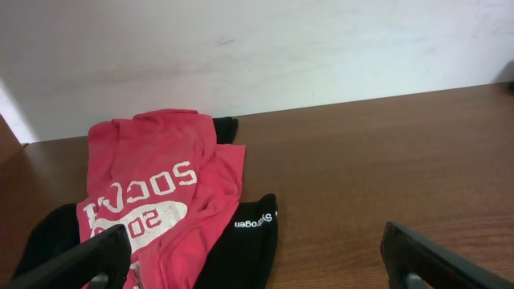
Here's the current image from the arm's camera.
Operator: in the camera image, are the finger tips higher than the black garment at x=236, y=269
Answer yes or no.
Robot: Yes.
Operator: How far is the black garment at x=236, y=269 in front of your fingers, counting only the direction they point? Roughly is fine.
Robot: Ignoring sideways offset, the black garment at x=236, y=269 is ahead of the fingertips along the gripper's pointing direction by 108 mm.
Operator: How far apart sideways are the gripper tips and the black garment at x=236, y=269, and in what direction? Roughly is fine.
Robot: The left/right displacement of the black garment at x=236, y=269 relative to the tool tip is 21 mm left.
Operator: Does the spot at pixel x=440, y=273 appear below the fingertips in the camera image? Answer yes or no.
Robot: Yes.
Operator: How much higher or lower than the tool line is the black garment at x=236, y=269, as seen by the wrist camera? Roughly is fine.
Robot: In the tool frame, the up-or-down offset from the tool line to the black garment at x=236, y=269 is 154 mm down.
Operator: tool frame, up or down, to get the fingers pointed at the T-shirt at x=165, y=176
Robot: To aim directly at the T-shirt at x=165, y=176, the end effector must shift, in its own frame, down.
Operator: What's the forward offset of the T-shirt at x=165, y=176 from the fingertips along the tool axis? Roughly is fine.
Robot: In the pointing direction, the distance still to close between the jaws and the T-shirt at x=165, y=176 is 257 mm.
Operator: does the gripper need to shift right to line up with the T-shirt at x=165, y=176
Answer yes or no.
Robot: No.
